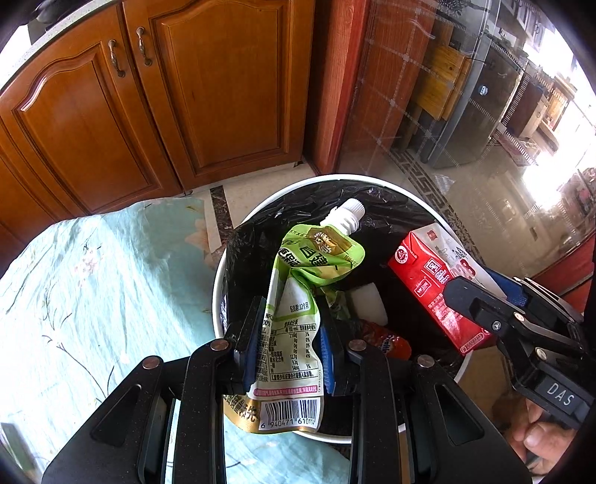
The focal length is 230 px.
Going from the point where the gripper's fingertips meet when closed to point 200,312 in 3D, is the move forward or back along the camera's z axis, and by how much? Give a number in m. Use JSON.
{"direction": "forward", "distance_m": 0.034}

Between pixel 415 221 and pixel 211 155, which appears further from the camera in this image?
pixel 211 155

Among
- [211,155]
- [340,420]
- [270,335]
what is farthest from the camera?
[211,155]

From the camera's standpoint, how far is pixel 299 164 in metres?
0.903

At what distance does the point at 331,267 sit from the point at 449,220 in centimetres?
36.8

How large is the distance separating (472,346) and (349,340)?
0.090m

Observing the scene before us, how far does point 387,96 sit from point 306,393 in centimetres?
52.2

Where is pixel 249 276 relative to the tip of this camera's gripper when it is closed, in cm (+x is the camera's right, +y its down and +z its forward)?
(-2.5, -1.3, 2.2)

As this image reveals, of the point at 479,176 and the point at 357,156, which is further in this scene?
the point at 357,156

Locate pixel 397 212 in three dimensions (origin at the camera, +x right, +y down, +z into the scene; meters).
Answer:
(0.096, -0.028, 0.181)

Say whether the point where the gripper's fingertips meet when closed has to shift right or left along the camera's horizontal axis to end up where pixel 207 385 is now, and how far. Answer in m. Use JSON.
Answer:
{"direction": "left", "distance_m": 0.024}

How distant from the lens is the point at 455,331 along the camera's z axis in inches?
4.10

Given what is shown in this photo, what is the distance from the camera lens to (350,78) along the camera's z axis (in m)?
0.444

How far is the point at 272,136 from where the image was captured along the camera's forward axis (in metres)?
0.703

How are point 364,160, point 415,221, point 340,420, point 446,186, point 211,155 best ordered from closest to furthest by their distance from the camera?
point 340,420 → point 415,221 → point 446,186 → point 364,160 → point 211,155

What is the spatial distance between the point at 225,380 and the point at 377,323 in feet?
0.606

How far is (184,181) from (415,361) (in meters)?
0.806

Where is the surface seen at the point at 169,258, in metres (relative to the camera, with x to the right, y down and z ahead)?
(-0.105, 0.013, 0.187)

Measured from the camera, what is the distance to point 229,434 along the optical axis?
117 millimetres

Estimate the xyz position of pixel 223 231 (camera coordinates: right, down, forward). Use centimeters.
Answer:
(-21.1, -4.4, 74.5)

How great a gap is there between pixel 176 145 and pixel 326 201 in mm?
599

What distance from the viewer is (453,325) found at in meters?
0.106

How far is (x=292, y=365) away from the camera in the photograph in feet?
0.296

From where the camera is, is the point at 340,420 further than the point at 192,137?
No

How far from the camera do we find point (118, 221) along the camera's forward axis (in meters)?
0.201

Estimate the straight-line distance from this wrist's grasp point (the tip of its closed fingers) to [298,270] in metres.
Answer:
0.030

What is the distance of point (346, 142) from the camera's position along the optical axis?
2.007 feet
